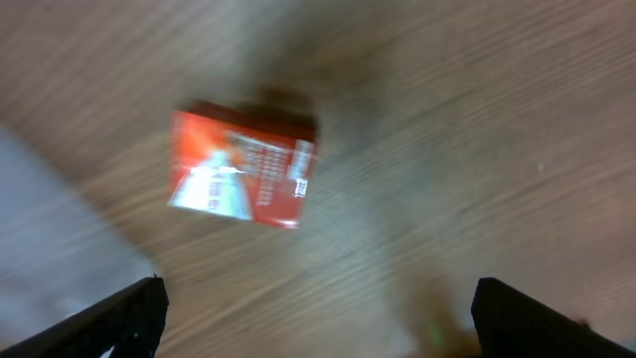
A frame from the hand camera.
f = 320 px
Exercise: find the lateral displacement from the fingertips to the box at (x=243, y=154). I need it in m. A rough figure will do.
left by 0.04
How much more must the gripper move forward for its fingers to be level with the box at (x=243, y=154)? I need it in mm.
115
